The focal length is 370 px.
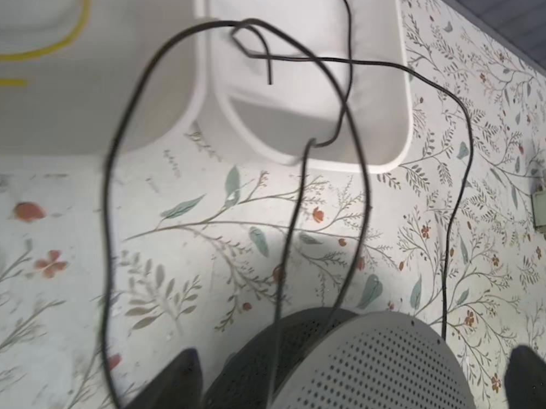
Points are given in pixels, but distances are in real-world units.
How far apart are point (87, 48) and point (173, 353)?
0.553 feet

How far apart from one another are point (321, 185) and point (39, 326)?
18.7 centimetres

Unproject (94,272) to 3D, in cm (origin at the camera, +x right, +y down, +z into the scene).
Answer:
(-8.9, 3.1, 22.3)

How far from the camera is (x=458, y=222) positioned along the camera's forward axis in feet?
1.279

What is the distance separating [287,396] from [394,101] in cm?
20.9

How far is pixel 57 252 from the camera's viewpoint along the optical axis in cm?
21.6

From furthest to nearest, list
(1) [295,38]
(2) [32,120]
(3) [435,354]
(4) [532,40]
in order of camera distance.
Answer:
(4) [532,40] > (1) [295,38] > (3) [435,354] > (2) [32,120]

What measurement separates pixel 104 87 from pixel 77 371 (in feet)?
0.455

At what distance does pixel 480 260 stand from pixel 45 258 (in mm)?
401

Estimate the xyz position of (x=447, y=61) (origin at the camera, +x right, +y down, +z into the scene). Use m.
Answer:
(0.229, -0.175, 0.428)

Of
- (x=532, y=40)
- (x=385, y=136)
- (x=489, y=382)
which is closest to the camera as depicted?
(x=385, y=136)

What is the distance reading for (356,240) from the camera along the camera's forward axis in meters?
0.313

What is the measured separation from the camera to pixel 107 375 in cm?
22.0

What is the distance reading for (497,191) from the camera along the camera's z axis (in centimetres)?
44.4

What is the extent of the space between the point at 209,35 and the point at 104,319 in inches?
5.85

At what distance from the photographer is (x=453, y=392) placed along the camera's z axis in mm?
250

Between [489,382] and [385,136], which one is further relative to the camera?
[489,382]

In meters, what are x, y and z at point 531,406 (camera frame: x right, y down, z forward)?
(0.057, 0.042, 0.076)

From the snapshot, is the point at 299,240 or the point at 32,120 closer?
the point at 32,120

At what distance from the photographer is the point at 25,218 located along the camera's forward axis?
0.212m

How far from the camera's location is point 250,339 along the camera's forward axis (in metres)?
0.259

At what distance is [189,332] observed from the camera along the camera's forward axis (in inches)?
9.49

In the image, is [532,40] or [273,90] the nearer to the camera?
[273,90]
